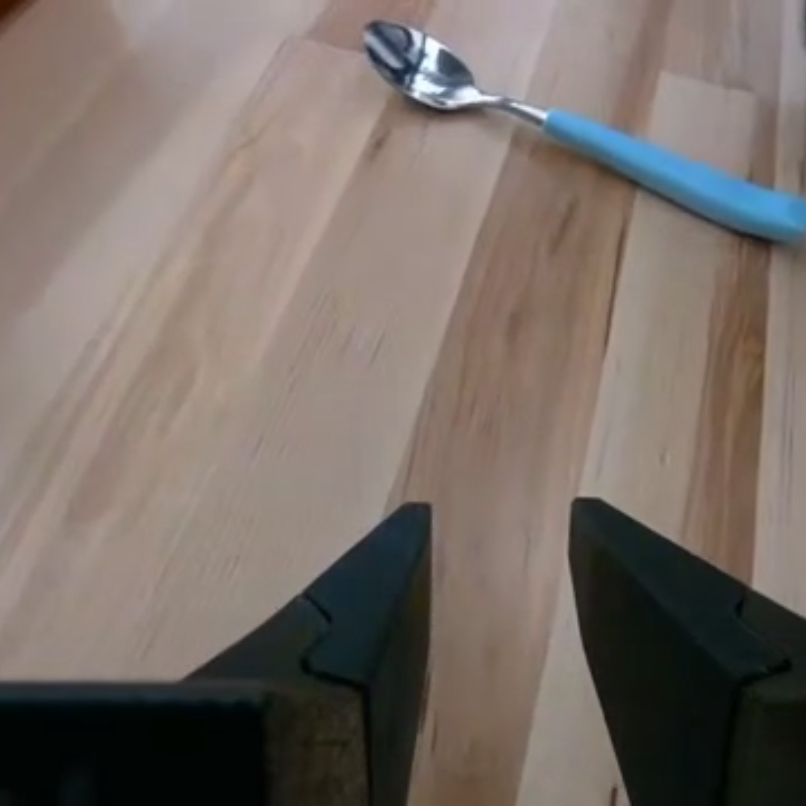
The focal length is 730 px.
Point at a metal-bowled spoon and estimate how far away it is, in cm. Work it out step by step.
Location: (422, 68)
Opposite edges: (366, 44), (805, 234)
Span in the image = sqrt((805 - 366)**2 + (234 - 44)**2) = 478 px
True span ~ 15.3 cm
Depth = focal length * true span / span in the image = 730 * 15.3 / 478 = 23.4 cm
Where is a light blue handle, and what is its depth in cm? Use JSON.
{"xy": [769, 213], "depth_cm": 21.6}
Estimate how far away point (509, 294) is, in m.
0.206
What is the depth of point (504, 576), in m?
0.165
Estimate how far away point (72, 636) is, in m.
0.152
